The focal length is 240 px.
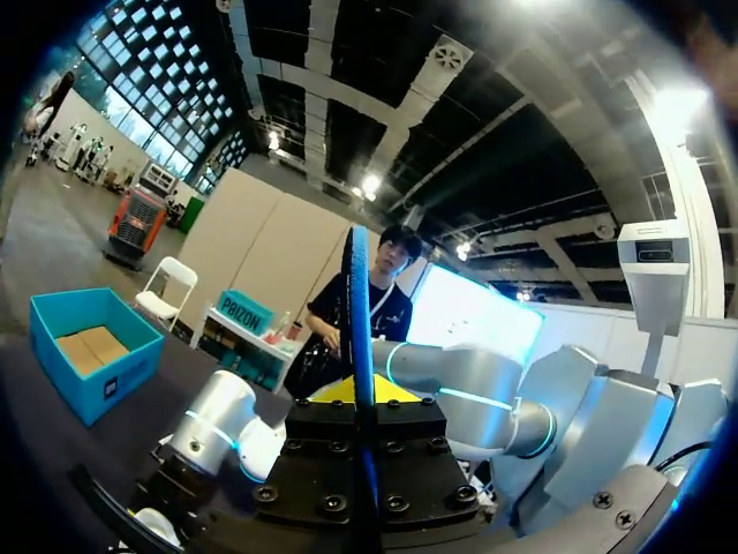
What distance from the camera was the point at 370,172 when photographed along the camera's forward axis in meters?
5.294

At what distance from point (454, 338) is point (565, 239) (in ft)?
13.258

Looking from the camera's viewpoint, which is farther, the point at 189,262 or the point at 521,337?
the point at 189,262

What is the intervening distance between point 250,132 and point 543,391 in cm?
829.2

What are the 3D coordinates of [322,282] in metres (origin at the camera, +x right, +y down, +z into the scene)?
(-0.402, -0.005, 2.174)

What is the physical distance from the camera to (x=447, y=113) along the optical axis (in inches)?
120.79

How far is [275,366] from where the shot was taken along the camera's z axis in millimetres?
1667

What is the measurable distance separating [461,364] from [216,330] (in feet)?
5.724

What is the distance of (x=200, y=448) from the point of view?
239 millimetres

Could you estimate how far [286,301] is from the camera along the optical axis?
2.138 metres

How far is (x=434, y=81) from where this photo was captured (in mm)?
2554

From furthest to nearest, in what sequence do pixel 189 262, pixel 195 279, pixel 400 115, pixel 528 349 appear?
pixel 400 115 > pixel 189 262 > pixel 195 279 > pixel 528 349

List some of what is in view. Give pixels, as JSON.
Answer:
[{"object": "insole", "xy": [360, 290]}]

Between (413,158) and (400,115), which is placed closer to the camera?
(400,115)

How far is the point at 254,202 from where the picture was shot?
7.092ft

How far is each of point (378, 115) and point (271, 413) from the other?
4589mm

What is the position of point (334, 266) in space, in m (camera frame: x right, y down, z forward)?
(-0.289, -0.151, 2.189)

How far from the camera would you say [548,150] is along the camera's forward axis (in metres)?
2.532
